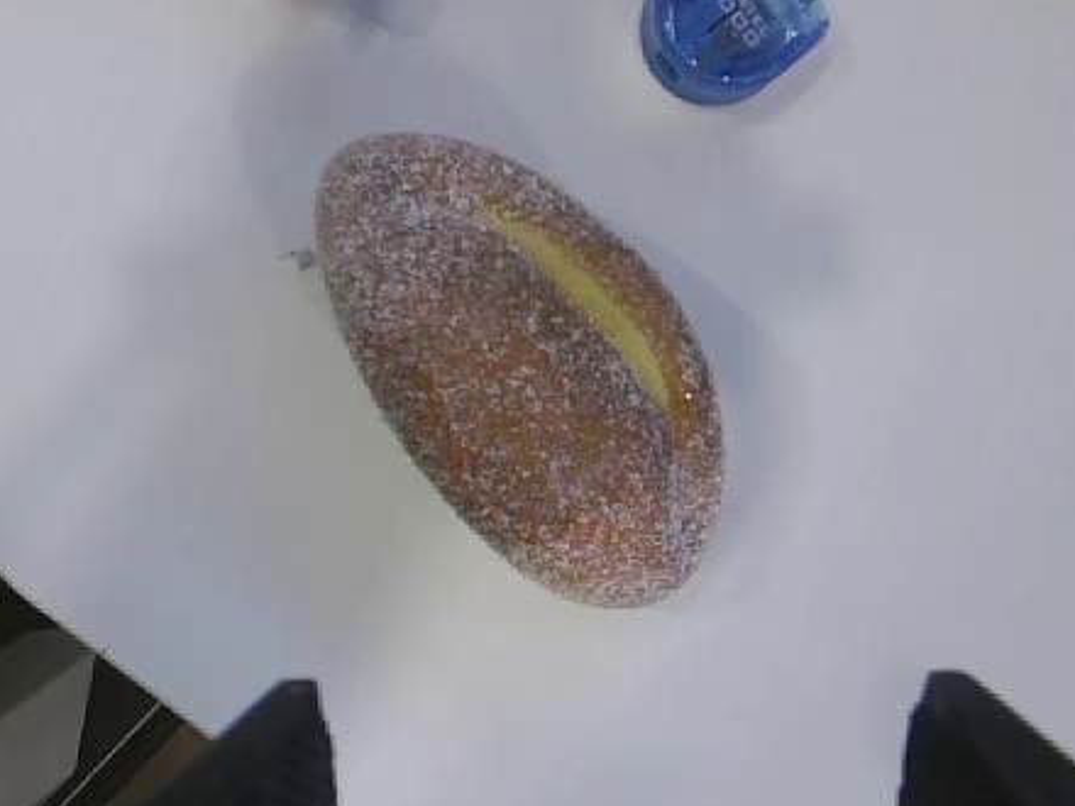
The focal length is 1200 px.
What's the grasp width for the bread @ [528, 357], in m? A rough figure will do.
0.06
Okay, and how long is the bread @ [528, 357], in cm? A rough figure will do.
11
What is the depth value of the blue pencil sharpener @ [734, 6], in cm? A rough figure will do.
27
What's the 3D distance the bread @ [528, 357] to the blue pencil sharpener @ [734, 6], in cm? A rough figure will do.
11
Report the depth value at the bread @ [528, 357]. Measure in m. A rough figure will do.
0.23
